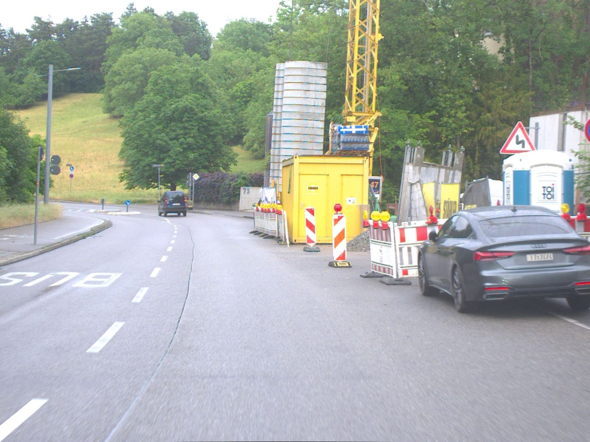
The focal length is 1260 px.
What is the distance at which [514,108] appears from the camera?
5640 centimetres

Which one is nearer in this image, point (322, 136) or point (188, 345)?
point (188, 345)

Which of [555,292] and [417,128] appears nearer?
[555,292]

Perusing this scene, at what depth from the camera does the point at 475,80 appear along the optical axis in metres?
54.2

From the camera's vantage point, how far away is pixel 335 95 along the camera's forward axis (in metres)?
48.6

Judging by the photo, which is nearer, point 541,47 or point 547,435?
point 547,435

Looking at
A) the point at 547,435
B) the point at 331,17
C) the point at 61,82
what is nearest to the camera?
the point at 547,435

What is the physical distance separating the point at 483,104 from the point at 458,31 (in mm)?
3683

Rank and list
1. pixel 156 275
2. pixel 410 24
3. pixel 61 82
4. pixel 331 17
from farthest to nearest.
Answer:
pixel 61 82 > pixel 331 17 > pixel 410 24 > pixel 156 275

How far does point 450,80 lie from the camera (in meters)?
55.3

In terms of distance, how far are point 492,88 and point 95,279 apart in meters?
36.7

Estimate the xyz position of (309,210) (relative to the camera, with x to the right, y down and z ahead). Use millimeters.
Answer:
(465, -329, 40976)

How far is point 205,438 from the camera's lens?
8083 millimetres

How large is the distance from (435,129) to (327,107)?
7.01 meters

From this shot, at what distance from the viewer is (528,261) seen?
52.2 ft

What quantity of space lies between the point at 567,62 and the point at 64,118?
32538 mm

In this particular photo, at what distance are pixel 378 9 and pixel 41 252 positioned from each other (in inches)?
1038

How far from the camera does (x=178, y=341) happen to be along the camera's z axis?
1343 centimetres

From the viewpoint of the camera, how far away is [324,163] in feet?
135

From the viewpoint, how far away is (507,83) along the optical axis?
183 ft

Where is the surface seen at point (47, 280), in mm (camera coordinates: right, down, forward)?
(-4368, 1046, 22209)

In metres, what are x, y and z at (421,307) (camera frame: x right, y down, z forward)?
(1.77, 1.21, 17.73)

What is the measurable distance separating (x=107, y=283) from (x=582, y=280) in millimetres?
8808
